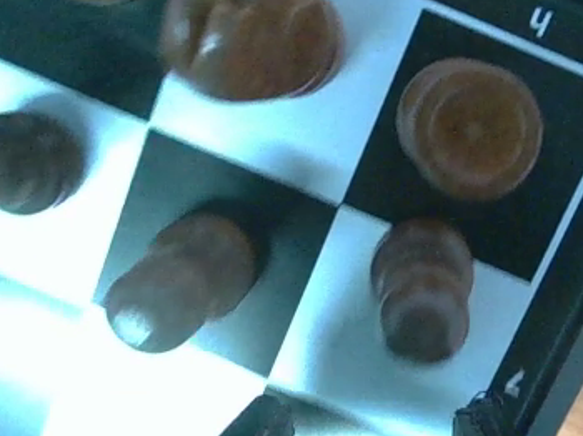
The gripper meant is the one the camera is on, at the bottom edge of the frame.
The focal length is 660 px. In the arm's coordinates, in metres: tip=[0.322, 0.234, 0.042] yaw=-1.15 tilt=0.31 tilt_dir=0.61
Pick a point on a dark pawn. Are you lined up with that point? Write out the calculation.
Dark pawn: pixel (423, 262)
Where the gripper would land: (381, 404)
Offset right in the image ≈ 0.007 m
Offset up in the image ≈ 0.028 m
Image right, in the arm's axes = (cos(yaw), sin(yaw)) = (cos(-1.15), sin(-1.15)) = (0.408, -0.913)
Image up, in the arm's axes = (-sin(yaw), cos(yaw)) = (0.913, 0.408)
Move = offset right × image right + offset up × image up = 0.007 × (0.408, -0.913) + 0.028 × (0.913, 0.408) = (0.028, 0.005) m
Target = tip + move = (0.322, 0.234) + (0.028, 0.005) = (0.350, 0.239) m
Length of the move = √(0.028² + 0.005²) = 0.028 m
Lined up (within 0.02 m)? 0.028 ≥ 0.02, so no
